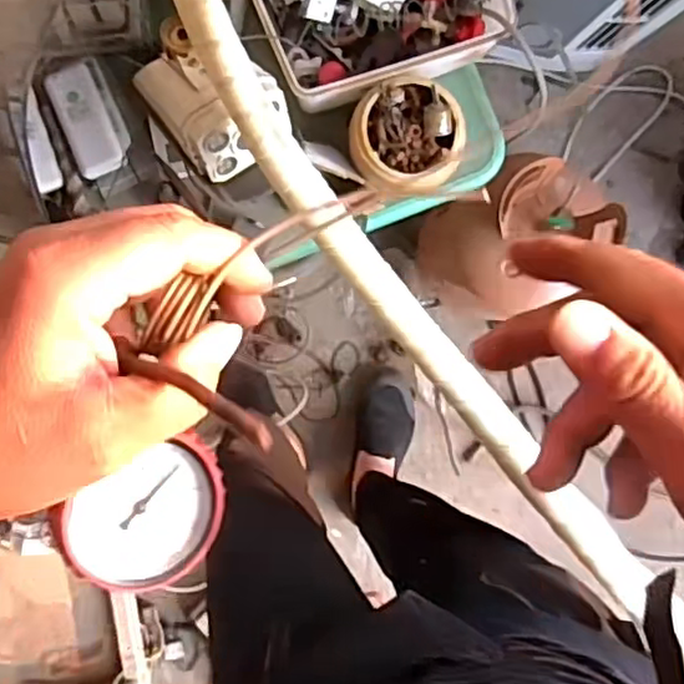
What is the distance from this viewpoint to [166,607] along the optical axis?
4.638 ft

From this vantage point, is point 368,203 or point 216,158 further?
point 368,203

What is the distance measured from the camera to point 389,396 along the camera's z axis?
1391 mm

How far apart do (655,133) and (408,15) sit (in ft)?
2.69

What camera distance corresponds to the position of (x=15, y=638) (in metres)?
1.24

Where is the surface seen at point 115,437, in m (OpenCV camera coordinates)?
(-0.074, 0.030, 0.241)

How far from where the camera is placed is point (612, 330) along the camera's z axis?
0.825 ft

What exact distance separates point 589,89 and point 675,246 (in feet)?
1.10

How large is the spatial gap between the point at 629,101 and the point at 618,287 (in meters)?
1.27

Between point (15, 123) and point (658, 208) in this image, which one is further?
point (658, 208)

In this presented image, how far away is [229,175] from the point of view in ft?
2.46

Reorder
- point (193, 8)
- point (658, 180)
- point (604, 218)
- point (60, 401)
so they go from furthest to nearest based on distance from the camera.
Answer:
point (658, 180)
point (604, 218)
point (193, 8)
point (60, 401)

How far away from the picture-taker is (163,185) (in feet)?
2.77

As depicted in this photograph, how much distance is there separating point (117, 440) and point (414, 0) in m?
0.69

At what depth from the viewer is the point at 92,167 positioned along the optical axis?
0.82m

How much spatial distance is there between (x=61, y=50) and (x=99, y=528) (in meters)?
0.68

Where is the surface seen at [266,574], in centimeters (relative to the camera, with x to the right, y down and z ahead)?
(-7.9, 22.8, 77.2)

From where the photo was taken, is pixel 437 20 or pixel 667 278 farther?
pixel 437 20

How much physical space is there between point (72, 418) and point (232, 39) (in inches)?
19.52

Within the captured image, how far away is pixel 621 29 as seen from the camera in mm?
1136

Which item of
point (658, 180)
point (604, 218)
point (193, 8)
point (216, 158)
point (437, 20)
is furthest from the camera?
point (658, 180)

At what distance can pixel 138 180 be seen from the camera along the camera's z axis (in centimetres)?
83.7

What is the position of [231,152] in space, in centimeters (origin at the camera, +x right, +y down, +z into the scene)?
(-11.3, -19.3, 72.6)
